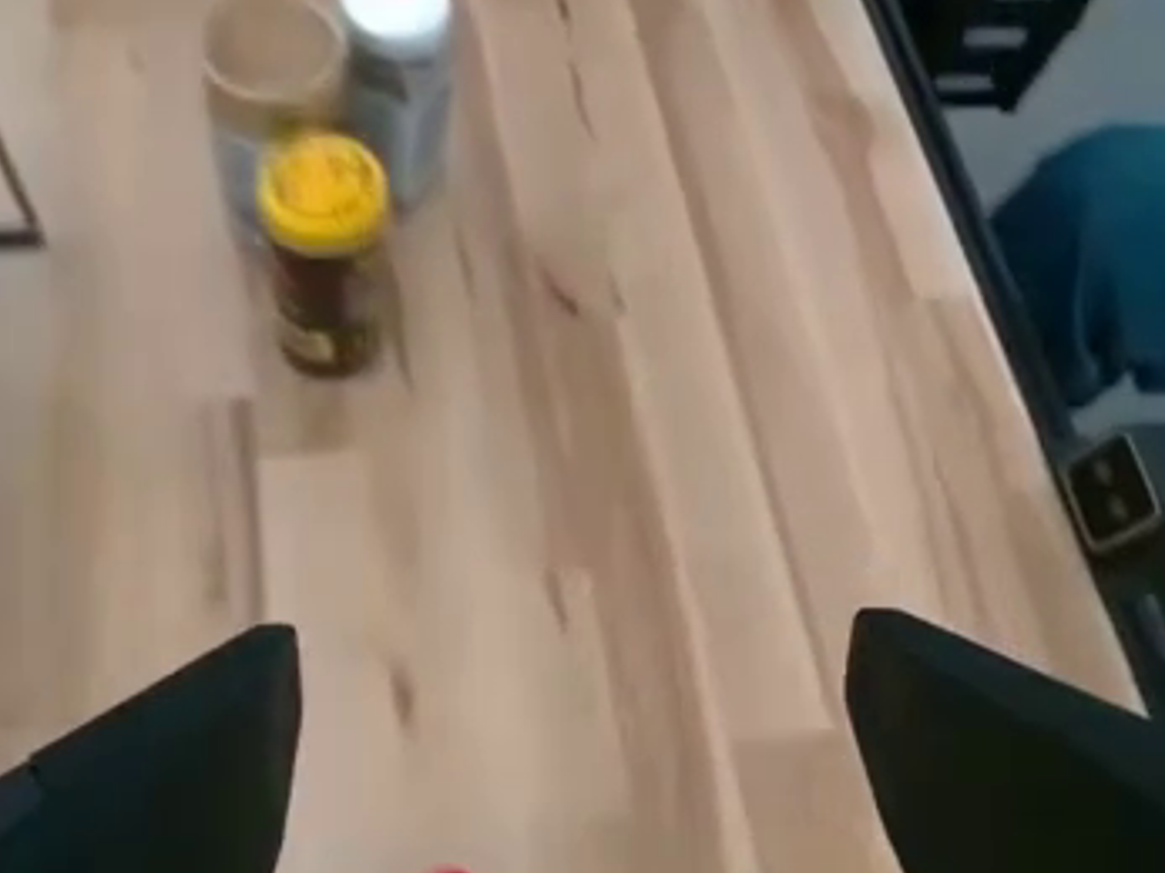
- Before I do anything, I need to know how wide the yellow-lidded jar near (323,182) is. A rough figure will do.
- The span of the yellow-lidded jar near (323,182) from edge to edge is 4 cm.
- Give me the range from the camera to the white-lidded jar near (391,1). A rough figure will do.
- The white-lidded jar near (391,1) sits 45 cm from the camera.
